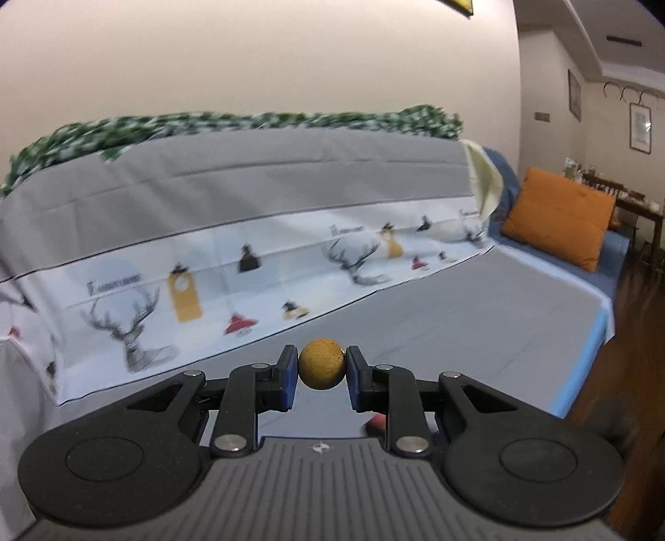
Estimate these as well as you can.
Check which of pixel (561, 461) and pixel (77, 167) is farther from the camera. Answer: pixel (77, 167)
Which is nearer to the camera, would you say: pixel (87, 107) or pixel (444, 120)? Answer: pixel (87, 107)
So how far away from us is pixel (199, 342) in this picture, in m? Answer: 0.629
